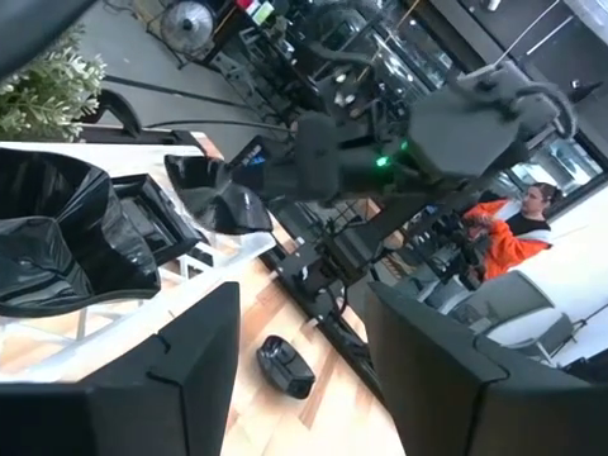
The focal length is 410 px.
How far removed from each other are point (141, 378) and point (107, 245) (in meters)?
0.18

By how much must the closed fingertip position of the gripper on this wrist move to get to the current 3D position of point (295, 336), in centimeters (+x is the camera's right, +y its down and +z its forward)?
(-1.4, 15.1, 54.0)

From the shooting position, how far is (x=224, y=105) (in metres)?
4.08

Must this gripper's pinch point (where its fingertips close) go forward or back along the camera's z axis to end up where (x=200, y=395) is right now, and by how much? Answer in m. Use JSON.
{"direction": "back", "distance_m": 0.044}

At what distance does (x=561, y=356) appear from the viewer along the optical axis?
3.70 m

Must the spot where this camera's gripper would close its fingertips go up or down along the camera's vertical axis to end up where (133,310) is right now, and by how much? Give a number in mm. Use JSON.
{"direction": "down", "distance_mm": 28}

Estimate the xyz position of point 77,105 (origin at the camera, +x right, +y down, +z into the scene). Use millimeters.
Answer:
(-182, -99, 315)

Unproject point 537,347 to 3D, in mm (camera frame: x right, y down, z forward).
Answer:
(1958, 1010, 3608)

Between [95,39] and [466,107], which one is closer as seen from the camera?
[466,107]

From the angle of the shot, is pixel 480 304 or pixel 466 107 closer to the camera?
pixel 466 107

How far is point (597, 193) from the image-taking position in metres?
3.61

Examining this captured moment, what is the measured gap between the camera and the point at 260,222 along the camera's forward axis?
1.278ft

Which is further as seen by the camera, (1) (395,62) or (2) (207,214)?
(1) (395,62)

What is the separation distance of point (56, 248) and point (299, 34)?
13.836 ft

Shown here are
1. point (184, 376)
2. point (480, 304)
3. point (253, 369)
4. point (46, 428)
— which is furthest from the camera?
point (480, 304)

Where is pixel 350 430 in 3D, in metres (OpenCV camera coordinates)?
(0.065, 0.289, 0.590)

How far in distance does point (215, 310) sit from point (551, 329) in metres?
4.21

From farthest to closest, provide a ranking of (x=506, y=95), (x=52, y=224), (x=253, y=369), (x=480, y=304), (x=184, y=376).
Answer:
(x=480, y=304) → (x=253, y=369) → (x=506, y=95) → (x=52, y=224) → (x=184, y=376)

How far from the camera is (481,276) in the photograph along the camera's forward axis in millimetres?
1805

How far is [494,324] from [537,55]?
2435 millimetres

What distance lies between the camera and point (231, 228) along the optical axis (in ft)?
1.18

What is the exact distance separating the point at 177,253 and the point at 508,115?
0.25 m

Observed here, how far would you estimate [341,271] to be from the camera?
0.71m

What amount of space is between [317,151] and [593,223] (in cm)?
404.3

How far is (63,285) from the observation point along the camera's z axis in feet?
0.64

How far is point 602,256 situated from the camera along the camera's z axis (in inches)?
140.48

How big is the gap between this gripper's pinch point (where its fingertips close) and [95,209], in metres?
0.17
